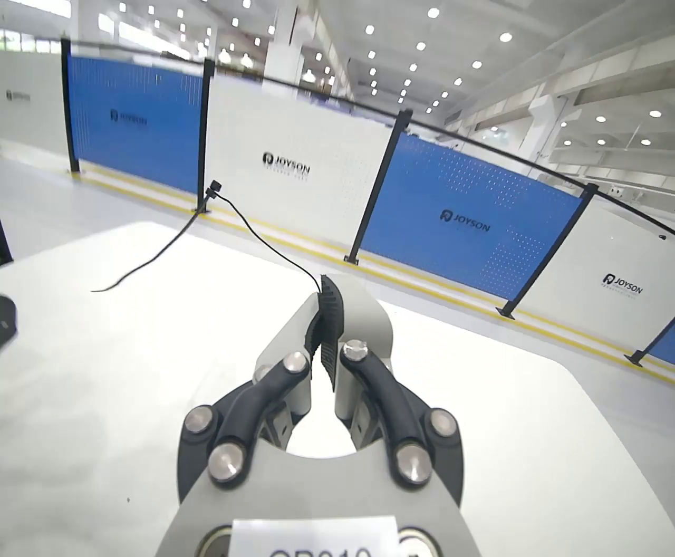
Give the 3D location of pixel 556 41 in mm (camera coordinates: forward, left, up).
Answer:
(3035, -3274, 3561)

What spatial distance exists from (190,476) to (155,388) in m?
0.248

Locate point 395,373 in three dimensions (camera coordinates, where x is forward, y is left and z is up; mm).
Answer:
(363, -93, -126)

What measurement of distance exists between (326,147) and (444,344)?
1.867 metres

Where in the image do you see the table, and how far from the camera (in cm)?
[475, 422], 33.1 cm

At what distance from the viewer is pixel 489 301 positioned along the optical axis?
2.245 metres

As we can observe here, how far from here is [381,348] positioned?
0.087 metres

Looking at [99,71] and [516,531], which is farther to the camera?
[99,71]

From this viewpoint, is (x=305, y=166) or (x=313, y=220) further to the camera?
(x=313, y=220)

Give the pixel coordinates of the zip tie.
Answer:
[212, 188]

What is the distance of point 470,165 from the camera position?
1.750 meters

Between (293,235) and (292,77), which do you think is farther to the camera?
(292,77)

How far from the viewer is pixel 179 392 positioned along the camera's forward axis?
257 millimetres

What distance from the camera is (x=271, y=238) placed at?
2.059 m

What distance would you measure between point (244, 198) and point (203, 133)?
1.929 feet

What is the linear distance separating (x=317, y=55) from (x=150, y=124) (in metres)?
4.209

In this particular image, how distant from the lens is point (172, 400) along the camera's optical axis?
249mm

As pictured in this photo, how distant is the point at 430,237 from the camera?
2.074m

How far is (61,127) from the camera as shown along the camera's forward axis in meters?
2.004
